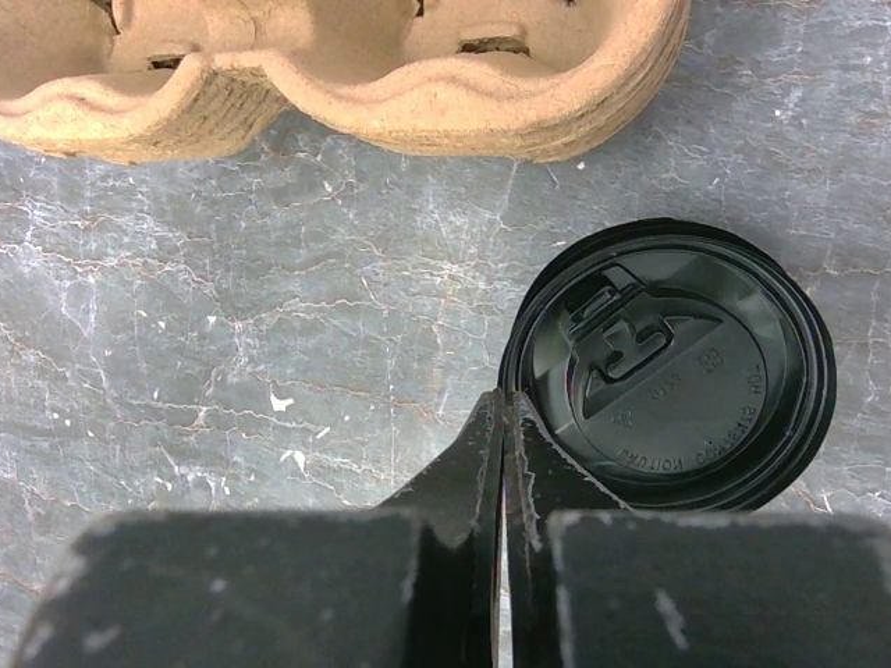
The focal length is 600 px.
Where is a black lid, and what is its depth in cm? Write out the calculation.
Pixel: (667, 361)
Edges: (560, 256), (798, 472)
Apparent size = √((798 − 560)² + (472 − 256)²) = 321 px
Actual size ≈ 9.3 cm
Depth = focal length × actual size / apparent size = 600 × 9.3 / 321 = 17.4 cm
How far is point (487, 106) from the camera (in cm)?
13.3
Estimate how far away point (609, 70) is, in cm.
12.6
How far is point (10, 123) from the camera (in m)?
0.165
